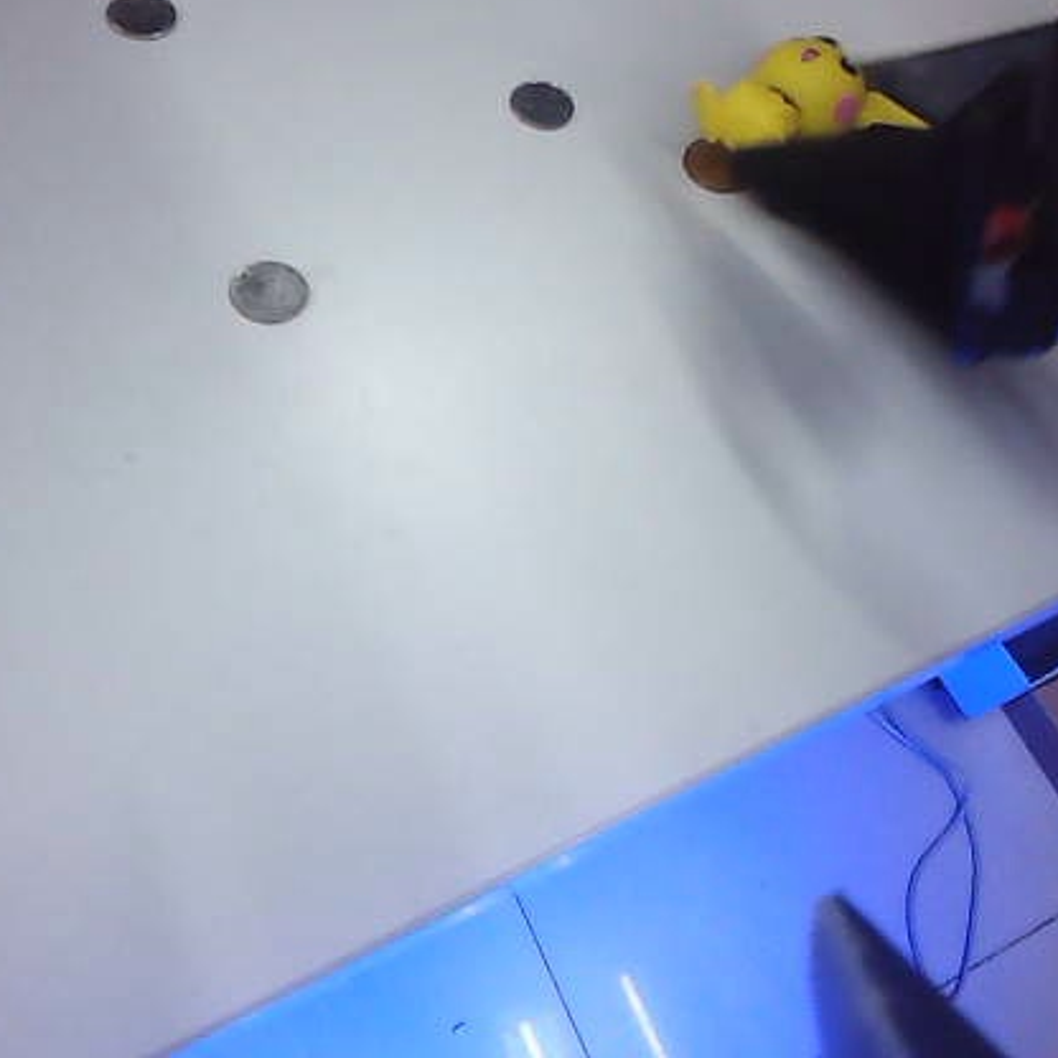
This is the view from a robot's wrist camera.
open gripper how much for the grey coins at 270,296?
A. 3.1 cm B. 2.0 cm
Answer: B
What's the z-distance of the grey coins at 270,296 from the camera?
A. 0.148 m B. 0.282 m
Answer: B
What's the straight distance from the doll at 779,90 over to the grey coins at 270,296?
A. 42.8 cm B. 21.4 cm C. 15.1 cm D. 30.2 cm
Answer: C
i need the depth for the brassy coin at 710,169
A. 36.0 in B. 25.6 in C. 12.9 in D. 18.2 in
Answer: C
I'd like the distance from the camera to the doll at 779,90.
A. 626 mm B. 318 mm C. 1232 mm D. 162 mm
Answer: B
